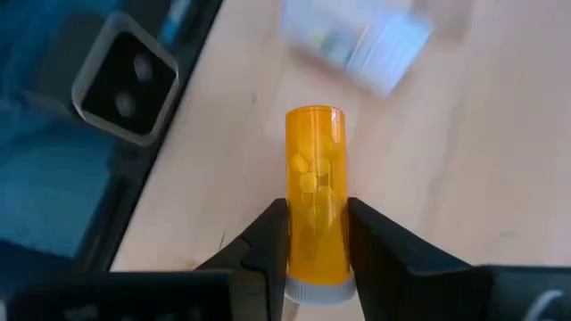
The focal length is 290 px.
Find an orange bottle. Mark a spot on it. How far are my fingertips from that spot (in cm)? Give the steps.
Where the fingertips would meet: at (319, 210), depth: about 10.9 cm
Orange bottle: at (313, 169), depth: about 9.5 cm
Forward = object depth - fingertip depth = 9.5 - 10.9 = -1.4 cm
Right of the fingertips: about -0.3 cm
Down from the fingertips: about -1.6 cm
Total distance = sqrt(forward^2 + right^2 + down^2) = sqrt((-1.4)^2 + (-0.3)^2 + (-1.6)^2) = 2.1 cm
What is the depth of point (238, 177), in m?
0.142
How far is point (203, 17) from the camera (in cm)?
16.7
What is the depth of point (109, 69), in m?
0.114
